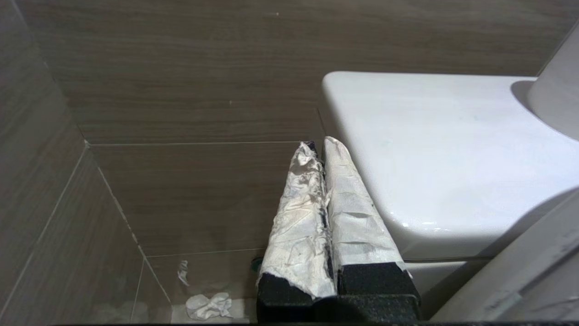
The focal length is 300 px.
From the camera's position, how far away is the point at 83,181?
40.4cm

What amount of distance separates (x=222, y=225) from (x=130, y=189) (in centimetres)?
18.7

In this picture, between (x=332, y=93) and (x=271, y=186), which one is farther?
(x=271, y=186)

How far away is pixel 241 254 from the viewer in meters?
0.69

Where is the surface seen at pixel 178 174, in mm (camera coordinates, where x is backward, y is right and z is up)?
(-471, -174, -18)

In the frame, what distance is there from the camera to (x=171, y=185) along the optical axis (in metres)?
0.49

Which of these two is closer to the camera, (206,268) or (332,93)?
(332,93)

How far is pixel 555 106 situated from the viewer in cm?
22.8

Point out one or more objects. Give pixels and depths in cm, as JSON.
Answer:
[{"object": "cistern", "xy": [437, 149], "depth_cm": 19.5}]

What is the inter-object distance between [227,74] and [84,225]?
0.29 metres

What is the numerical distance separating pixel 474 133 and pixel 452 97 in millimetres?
50

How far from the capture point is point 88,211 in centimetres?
42.1

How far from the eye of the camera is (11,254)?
28.5 centimetres

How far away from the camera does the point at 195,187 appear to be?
497mm

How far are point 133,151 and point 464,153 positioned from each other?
16.16 inches

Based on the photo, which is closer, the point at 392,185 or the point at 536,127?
the point at 392,185

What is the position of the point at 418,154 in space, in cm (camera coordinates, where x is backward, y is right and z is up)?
(-19.1, 8.3, 0.6)

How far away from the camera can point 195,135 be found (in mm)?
413
